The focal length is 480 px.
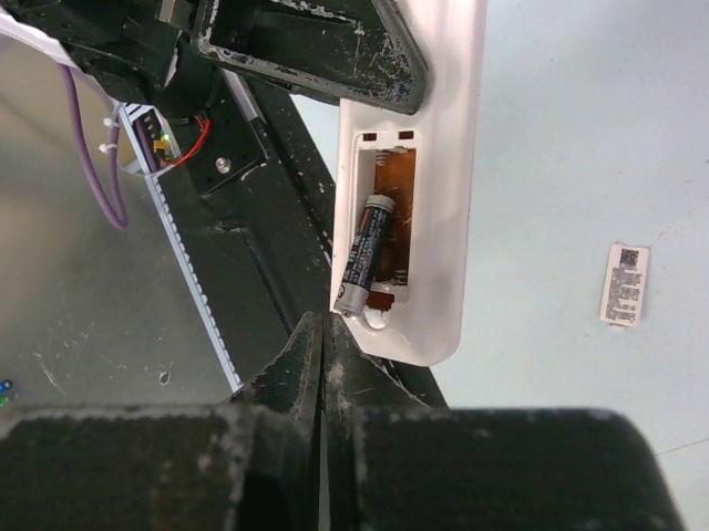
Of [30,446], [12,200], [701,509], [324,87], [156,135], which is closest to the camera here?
[30,446]

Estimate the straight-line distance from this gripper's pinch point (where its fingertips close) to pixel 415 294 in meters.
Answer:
0.03

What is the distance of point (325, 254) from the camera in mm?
400

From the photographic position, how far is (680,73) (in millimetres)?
349

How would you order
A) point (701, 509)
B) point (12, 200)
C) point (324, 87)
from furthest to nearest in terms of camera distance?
point (12, 200) → point (701, 509) → point (324, 87)

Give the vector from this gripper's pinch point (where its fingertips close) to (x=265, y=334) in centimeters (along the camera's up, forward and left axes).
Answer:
(-4.1, 25.3, 6.7)

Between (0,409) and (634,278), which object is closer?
(634,278)

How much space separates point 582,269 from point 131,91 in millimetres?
355

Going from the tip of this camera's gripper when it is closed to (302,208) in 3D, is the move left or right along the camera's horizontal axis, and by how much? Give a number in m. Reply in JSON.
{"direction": "left", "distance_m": 0.035}

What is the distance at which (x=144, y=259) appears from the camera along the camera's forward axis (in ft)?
1.46

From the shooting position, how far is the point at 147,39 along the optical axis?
31.9cm

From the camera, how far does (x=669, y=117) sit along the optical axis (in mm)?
347

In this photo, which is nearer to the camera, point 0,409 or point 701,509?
point 701,509

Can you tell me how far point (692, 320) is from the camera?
329mm

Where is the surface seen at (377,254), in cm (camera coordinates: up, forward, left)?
(0.4, 16.4, -0.7)

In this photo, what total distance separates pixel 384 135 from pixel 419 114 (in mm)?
13

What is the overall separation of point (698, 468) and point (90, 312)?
0.51m

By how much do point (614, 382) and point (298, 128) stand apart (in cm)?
31.8

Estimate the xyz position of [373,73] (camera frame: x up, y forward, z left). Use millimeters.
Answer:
(60, 148, -6)

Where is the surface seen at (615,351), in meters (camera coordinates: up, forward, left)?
(-0.059, 0.338, -0.179)

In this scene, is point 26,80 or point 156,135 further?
point 26,80

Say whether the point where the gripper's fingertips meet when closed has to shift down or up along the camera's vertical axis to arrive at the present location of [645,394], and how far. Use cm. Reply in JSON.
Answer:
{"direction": "down", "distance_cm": 6.9}

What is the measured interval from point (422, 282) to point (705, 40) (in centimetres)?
33.4

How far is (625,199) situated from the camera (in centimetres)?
34.8

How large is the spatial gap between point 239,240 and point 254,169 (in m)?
0.07

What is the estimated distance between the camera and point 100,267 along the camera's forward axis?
17.97 inches

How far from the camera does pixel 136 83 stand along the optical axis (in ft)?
1.10
